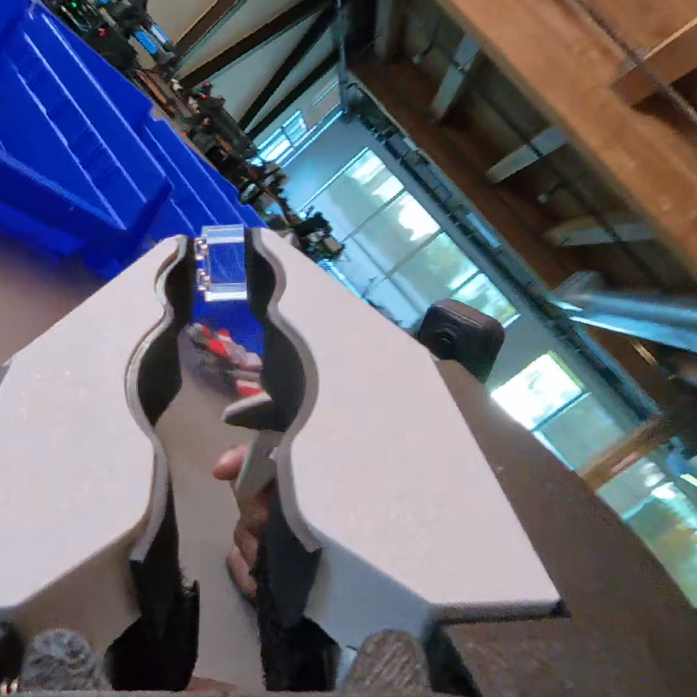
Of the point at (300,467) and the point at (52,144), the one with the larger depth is the point at (52,144).
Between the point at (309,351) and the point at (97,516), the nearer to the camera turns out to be the point at (97,516).
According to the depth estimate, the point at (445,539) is 0.075 meters from the camera.
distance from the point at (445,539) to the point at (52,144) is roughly 0.540 meters
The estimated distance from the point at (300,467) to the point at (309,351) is 0.023 meters.
